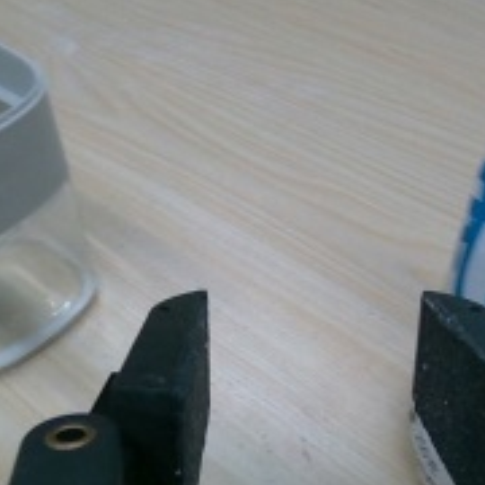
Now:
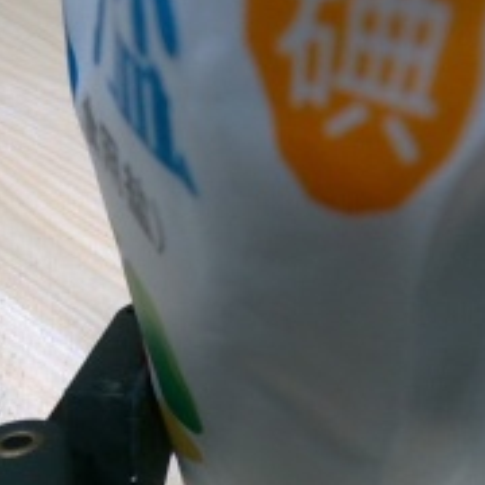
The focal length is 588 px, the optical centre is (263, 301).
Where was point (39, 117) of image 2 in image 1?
[191, 56]
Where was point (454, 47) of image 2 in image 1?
out of view
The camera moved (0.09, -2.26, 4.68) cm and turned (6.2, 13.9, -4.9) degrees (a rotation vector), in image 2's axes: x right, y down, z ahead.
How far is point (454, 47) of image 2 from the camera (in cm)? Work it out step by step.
Match in image 1: out of view, so can't triangulate
Depth by eye ≈ 3.5 cm
